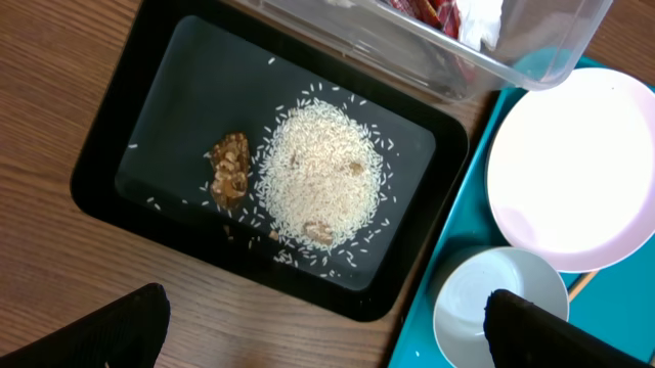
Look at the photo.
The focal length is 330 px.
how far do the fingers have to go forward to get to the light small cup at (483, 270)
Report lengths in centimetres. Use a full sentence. Counting only the direction the gripper points, the light small cup at (483, 270) is ahead of the jaw tips by 17.7 cm.
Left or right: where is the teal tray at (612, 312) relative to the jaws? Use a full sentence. With respect to the fingers, the teal tray at (612, 312) is located on the right.
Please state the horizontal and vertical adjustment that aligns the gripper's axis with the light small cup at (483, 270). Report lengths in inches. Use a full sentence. Move the gripper 5.8 in to the right and 5.5 in down.
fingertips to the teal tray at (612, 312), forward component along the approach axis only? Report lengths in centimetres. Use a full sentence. In the pointing direction, the distance still to close between the jaws and the teal tray at (612, 312) is 17.9 cm.
